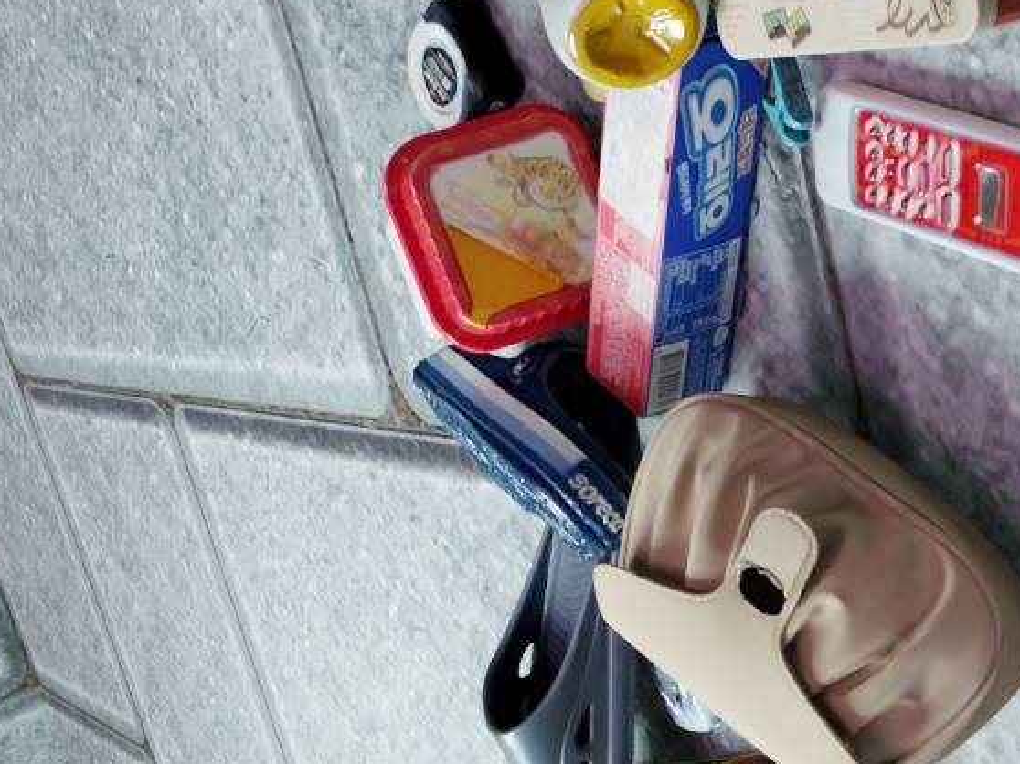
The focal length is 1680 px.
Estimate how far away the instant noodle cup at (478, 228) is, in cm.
91.7
